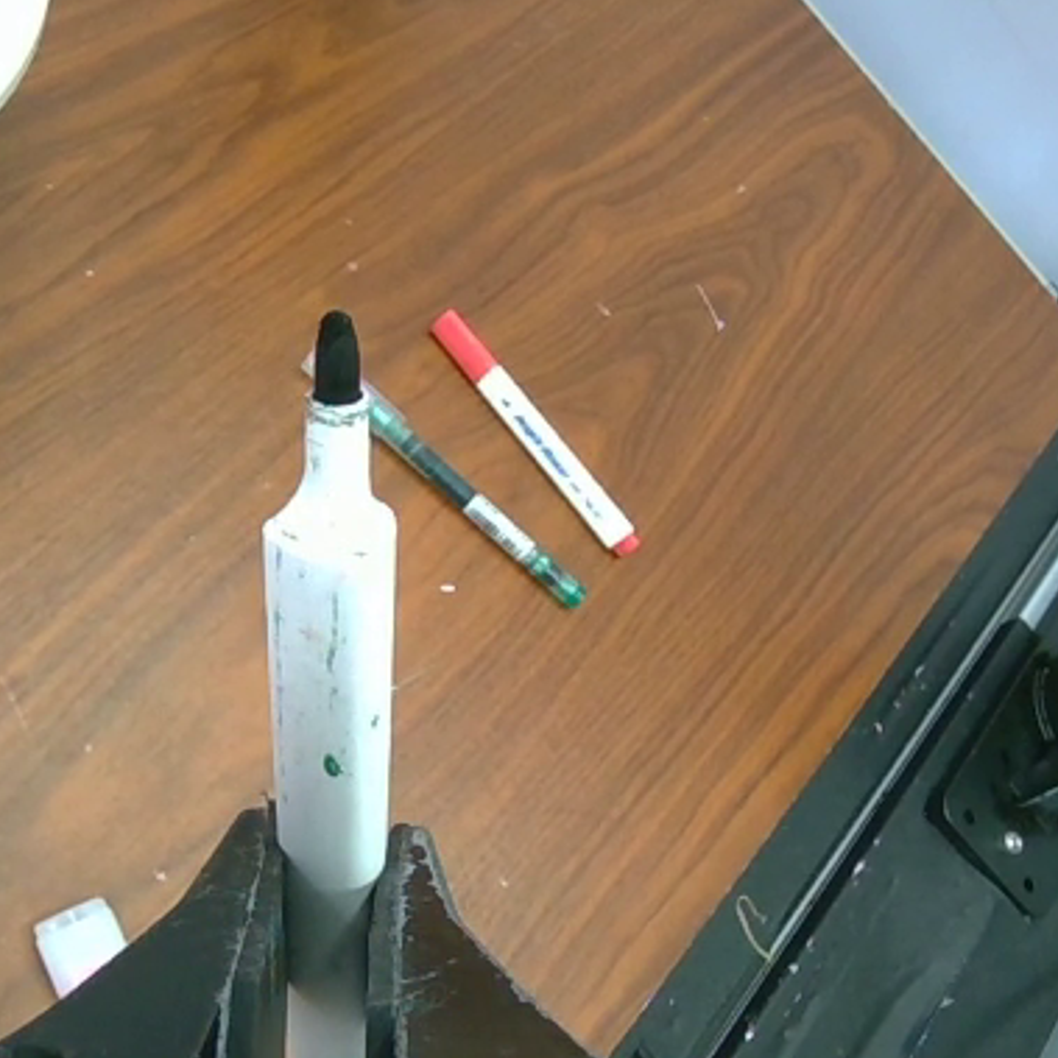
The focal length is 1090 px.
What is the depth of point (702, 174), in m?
0.536
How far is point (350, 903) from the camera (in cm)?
12.4
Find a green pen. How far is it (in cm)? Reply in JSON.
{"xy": [389, 422], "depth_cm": 41.8}
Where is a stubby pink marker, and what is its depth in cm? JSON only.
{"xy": [506, 400], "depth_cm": 43.8}
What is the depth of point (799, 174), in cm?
56.5
